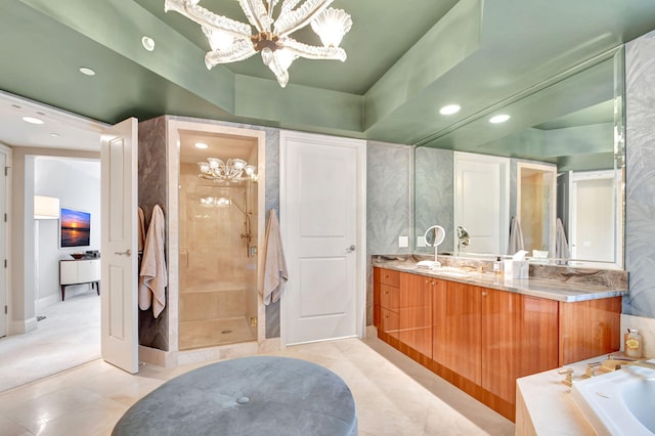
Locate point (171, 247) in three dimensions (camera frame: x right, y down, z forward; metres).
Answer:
(-1.40, 0.26, 2.63)

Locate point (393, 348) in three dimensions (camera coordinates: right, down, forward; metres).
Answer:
(0.67, 1.33, 2.98)

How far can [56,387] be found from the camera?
7.32 ft

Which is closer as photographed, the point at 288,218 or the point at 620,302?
the point at 620,302

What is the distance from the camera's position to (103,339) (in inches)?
105

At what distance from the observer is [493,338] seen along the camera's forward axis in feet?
6.10

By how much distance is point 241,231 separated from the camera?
4.35m

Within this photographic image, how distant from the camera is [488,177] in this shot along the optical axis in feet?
8.55

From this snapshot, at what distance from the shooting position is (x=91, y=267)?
214 inches

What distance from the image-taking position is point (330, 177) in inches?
127

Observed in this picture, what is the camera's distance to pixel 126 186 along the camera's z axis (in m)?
2.50

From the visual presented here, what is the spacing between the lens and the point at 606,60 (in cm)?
173

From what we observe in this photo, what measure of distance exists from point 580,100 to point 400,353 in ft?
8.09

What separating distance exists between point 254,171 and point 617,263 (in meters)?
3.09

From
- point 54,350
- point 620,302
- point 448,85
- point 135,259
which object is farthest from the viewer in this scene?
point 54,350

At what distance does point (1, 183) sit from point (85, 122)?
1778 mm

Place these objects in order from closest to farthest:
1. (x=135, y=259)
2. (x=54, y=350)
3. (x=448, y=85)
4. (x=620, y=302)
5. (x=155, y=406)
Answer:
(x=155, y=406), (x=620, y=302), (x=448, y=85), (x=135, y=259), (x=54, y=350)

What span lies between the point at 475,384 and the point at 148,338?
273 cm

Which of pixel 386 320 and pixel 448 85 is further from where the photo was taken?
pixel 386 320

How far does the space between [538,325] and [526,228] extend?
859mm

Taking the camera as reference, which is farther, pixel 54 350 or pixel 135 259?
pixel 54 350

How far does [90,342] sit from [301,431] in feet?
10.8

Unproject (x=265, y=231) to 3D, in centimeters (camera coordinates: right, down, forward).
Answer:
(-61, 14, 290)
